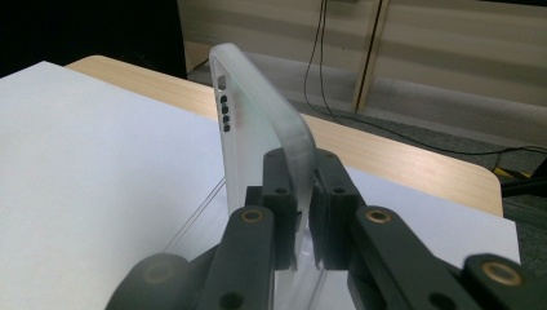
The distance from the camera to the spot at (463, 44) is 1146 millimeters.
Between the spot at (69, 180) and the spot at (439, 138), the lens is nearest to the spot at (69, 180).
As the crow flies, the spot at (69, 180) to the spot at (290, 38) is 1304 millimeters.
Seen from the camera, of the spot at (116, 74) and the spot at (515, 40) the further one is the spot at (515, 40).
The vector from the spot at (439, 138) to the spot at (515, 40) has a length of 547 millimeters.
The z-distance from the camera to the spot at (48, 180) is 324 millimeters.
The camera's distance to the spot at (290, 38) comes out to 1422 millimeters.
